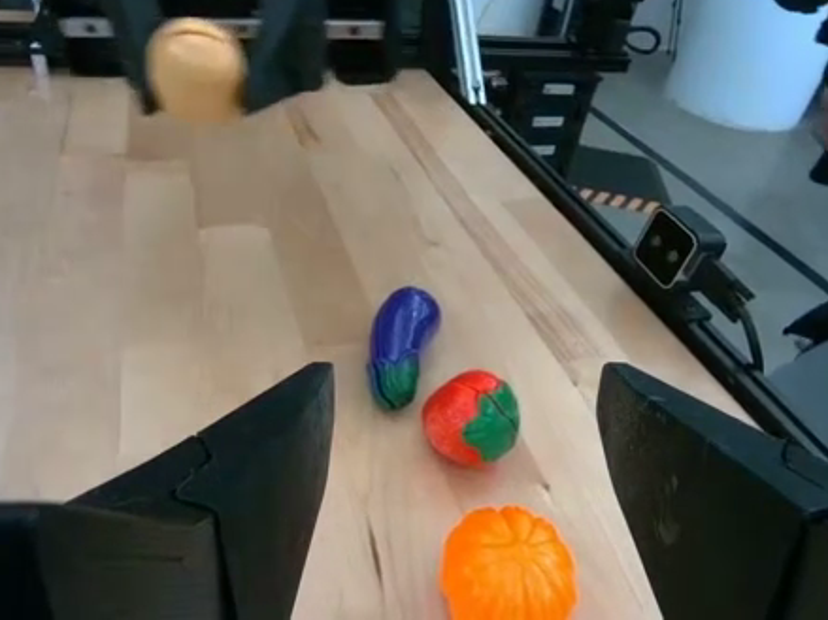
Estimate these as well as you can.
### If the photo is trimmed a little at a time from the top, which of the ribbed orange toy fruit near (508, 560) or the eggplant gets cut off first?
The eggplant

### Pulled directly away from the camera, would the ribbed orange toy fruit near (508, 560) lead the way ahead of the eggplant?
No

### Cutting away the image from the bottom up, is the ribbed orange toy fruit near (508, 560) gone before the eggplant?
Yes

